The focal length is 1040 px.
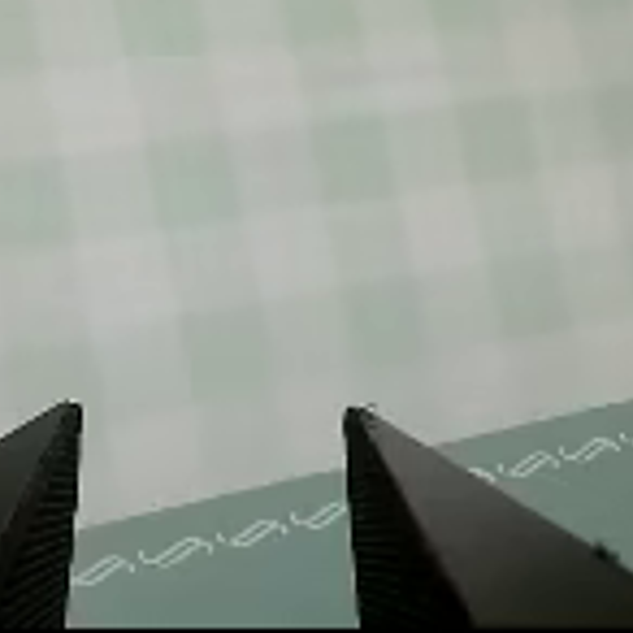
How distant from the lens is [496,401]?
507mm

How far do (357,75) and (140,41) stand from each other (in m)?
0.106

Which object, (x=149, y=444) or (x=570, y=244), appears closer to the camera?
(x=149, y=444)

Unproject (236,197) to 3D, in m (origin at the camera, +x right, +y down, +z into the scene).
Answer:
(-0.036, -0.054, 0.472)

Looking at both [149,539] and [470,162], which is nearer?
[149,539]

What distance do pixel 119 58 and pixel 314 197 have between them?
4.31 inches

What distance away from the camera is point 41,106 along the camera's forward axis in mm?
444

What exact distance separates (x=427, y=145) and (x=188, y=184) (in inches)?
4.80

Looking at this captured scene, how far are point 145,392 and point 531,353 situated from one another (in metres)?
0.191

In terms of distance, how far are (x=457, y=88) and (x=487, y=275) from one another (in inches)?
3.69

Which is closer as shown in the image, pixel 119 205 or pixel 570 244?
pixel 119 205

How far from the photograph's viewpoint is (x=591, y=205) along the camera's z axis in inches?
21.23

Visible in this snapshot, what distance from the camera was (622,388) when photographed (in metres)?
0.532

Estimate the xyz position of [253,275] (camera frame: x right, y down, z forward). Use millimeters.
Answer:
(-28, -19, 470)

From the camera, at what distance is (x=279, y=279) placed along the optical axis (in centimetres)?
47.5

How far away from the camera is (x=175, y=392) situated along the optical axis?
45.1 centimetres

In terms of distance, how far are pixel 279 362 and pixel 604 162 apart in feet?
0.675

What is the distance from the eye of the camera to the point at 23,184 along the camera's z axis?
438 mm

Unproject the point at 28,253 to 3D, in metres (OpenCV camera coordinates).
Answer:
(-0.123, -0.027, 0.435)

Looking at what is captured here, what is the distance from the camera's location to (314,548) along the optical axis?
465mm

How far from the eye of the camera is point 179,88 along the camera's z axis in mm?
468
